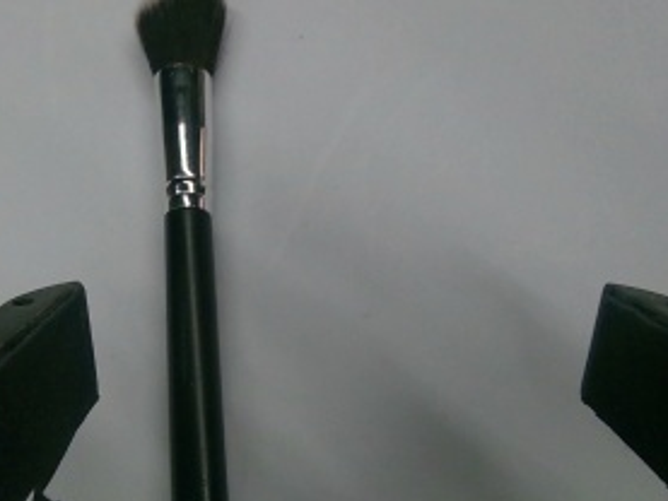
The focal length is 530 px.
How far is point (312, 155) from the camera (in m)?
0.148
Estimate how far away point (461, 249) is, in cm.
13.8
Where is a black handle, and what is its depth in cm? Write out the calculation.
Position in the image: (196, 391)
Edge pixels: (169, 377), (217, 374)
Size in the image = √((217 - 169)² + (377 - 374)²) = 48 px
Actual size ≈ 1.0 cm
Depth = focal length · actual size / size in the image = 530 · 1.0 / 48 = 11.0 cm
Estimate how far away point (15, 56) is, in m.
0.158
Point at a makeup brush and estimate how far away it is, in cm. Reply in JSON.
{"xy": [182, 25], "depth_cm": 14.5}
